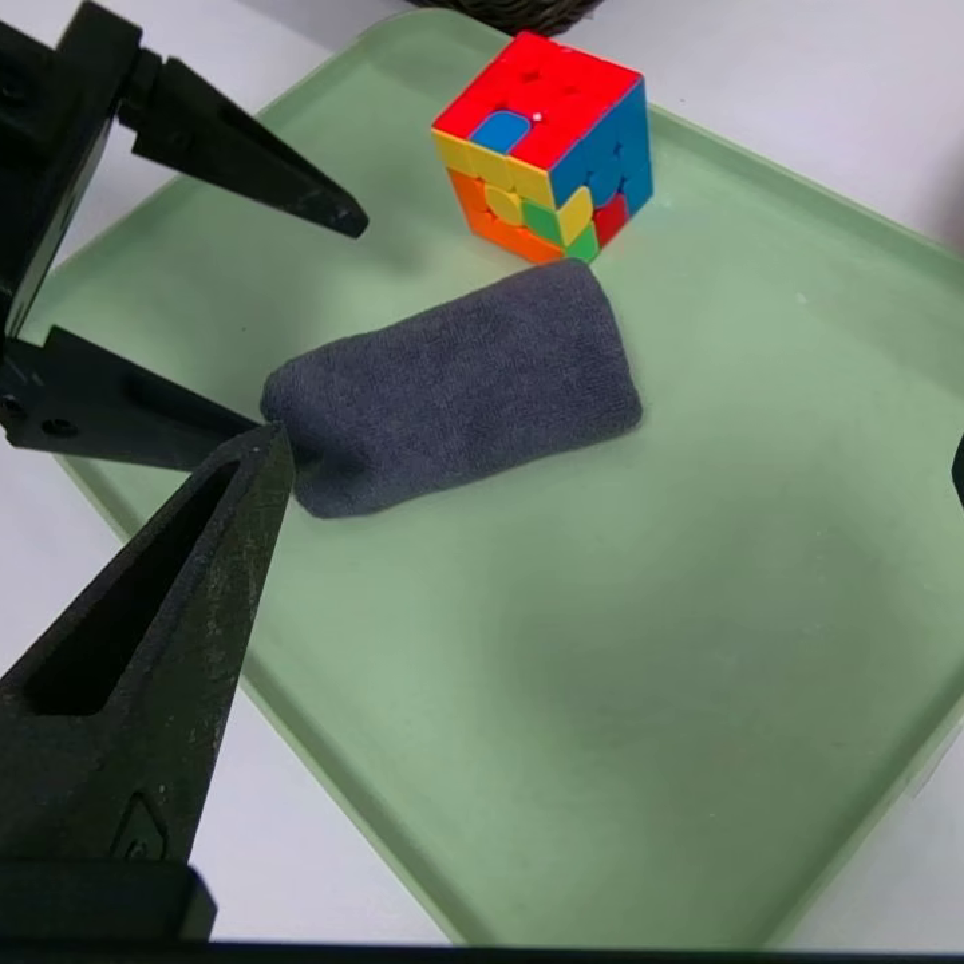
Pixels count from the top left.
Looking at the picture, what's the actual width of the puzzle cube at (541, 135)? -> Maybe 0.083 m.
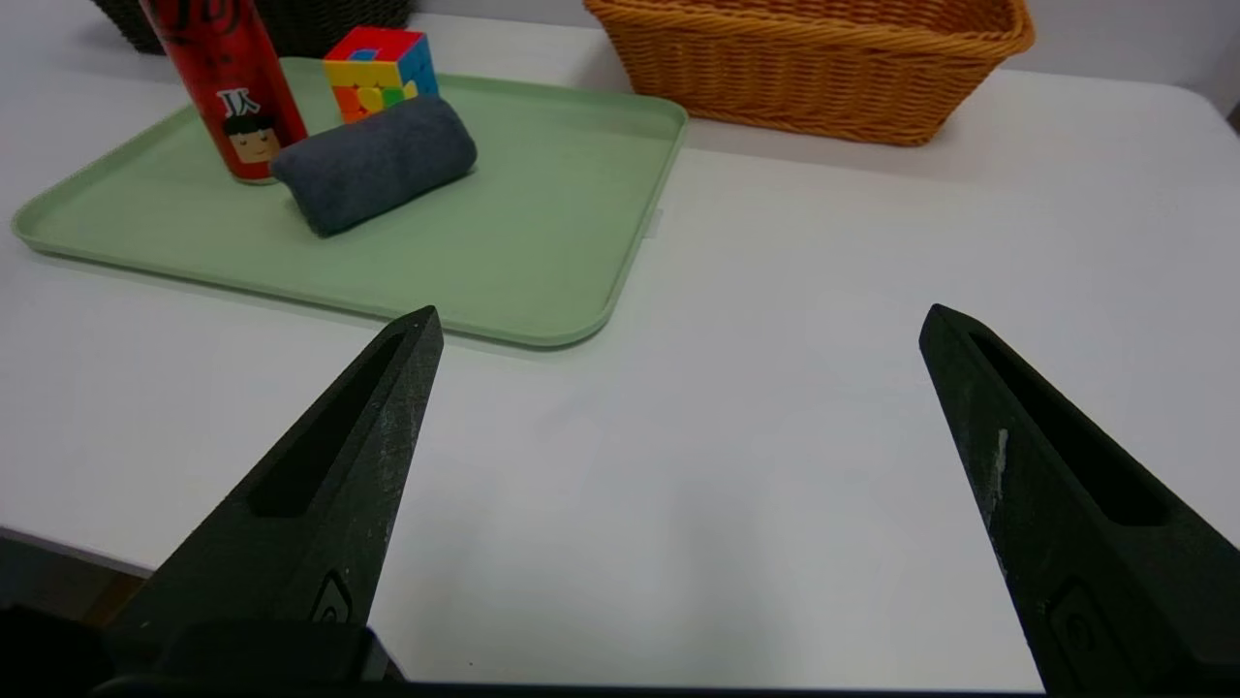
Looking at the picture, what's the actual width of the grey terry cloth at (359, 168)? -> Maybe 0.053 m.
